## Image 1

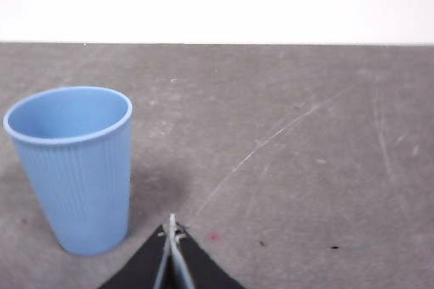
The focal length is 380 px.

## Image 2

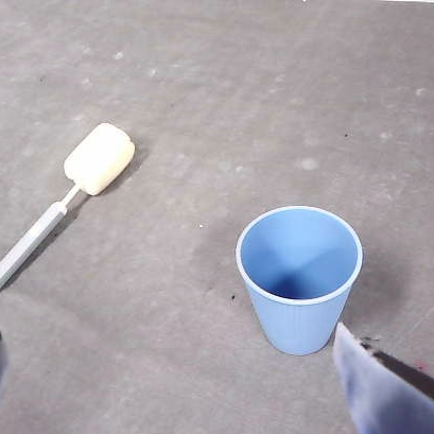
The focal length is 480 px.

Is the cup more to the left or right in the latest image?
Right.
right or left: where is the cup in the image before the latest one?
Left.
